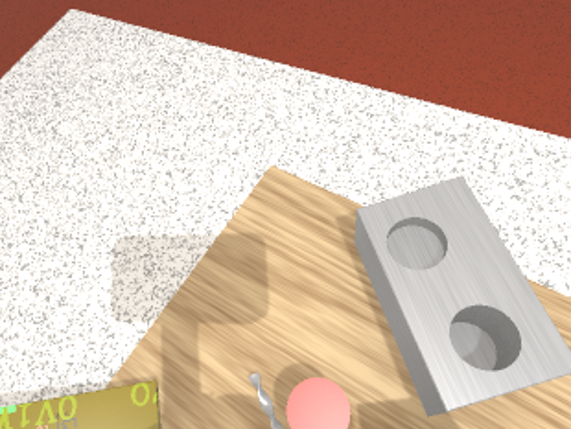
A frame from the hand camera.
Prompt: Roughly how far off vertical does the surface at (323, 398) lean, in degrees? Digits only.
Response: 90

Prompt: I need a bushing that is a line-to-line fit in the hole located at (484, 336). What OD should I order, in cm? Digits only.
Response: 3

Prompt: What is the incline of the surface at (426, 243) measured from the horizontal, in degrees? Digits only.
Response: 1

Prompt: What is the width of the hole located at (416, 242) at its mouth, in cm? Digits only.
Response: 3

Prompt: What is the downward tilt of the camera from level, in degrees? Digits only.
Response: 59

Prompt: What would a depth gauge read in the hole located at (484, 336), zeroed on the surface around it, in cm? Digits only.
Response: 3

